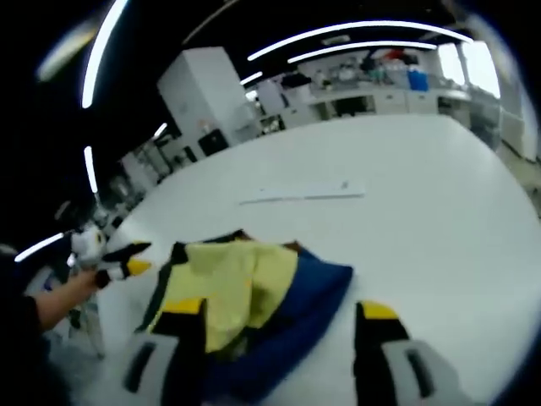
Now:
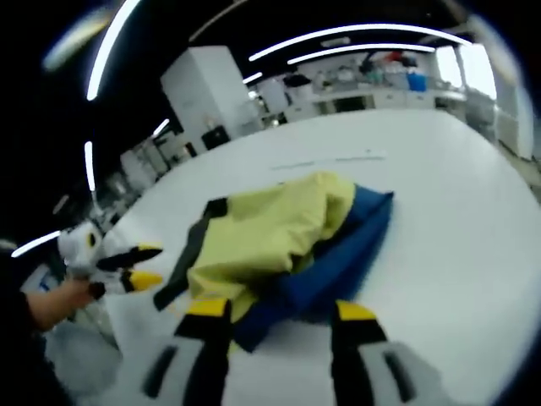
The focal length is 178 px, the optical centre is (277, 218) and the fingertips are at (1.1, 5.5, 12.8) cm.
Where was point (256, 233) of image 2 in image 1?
[205, 292]
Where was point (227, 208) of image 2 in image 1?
[187, 256]
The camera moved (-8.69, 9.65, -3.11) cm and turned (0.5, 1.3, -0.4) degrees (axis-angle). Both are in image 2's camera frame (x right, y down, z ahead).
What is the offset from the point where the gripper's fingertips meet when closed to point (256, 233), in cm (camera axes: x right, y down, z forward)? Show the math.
In image 1: (205, 292)
Lens distortion: too large to triangulate
Estimated depth ≈ 27.4 cm
Right of the camera = (x − centre x) × depth ÷ focal length = (256 − 277) × 27.4 ÷ 178 = -3.2 cm
Down from the camera = (y − centre y) × depth ÷ focal length = (233 − 218) × 27.4 ÷ 178 = 2.3 cm
Offset = (right, down, depth) − fingertips = (-3.2, 2.3, 27.4) − (1.1, 5.5, 12.8) = (-4.3, -3.2, 14.6) cm
Between the fingers? no
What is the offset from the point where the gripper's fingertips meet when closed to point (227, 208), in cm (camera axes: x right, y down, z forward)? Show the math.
In image 1: (187, 256)
Lens distortion: too large to triangulate
Estimated depth ≈ 34.3 cm
Right of the camera ≈ -9.9 cm
Down from the camera ≈ -2.1 cm
Offset = (right, down, depth) − fingertips = (-9.9, -2.1, 34.3) − (1.1, 5.5, 12.8) = (-11.0, -7.6, 21.5) cm
Between the fingers? no
